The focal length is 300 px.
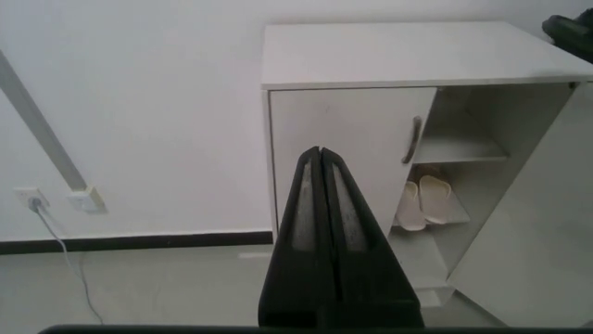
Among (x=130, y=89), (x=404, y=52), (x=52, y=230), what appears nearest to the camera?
(x=404, y=52)

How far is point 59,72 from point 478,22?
3.444 ft

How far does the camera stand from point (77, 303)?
110.6 centimetres

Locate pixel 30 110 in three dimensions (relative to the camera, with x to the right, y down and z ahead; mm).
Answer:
(-719, -162, 816)

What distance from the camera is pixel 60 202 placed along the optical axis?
3.503 feet

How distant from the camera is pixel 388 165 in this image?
1.990ft

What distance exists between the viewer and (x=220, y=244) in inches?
49.15

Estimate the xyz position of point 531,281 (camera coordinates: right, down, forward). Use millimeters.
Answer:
(619, 290, 783)

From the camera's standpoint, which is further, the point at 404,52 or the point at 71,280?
the point at 71,280

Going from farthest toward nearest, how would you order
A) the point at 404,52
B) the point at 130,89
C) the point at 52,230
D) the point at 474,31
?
the point at 52,230 > the point at 130,89 > the point at 474,31 > the point at 404,52

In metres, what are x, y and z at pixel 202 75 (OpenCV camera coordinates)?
(-0.241, -0.247, 0.788)

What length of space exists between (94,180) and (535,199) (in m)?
1.257

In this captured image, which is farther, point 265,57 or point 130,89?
point 130,89

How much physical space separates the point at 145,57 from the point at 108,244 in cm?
84.0

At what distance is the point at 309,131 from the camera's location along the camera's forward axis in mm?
530

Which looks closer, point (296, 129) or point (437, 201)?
point (296, 129)

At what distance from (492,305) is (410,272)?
0.245 m

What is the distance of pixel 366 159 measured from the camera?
0.589 m

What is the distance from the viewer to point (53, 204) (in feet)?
3.522

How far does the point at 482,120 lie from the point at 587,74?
1.043 ft

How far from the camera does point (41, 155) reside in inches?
36.48

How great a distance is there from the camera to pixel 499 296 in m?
0.876

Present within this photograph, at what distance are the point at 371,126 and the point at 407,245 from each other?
717 millimetres
